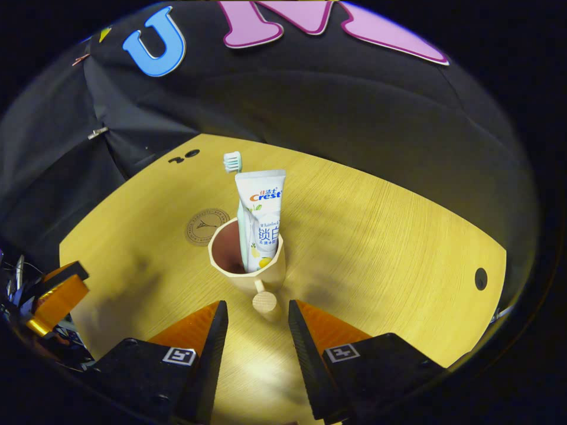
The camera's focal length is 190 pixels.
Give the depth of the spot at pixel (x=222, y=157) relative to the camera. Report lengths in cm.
49.5 centimeters
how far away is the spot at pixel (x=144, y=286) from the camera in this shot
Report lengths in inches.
9.1 inches
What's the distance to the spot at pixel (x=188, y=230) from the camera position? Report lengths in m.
0.315 meters
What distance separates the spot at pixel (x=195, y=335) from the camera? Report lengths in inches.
3.1 inches
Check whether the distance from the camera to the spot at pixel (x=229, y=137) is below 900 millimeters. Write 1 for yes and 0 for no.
1
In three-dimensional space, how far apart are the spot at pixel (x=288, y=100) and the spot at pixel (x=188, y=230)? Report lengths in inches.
14.2 inches
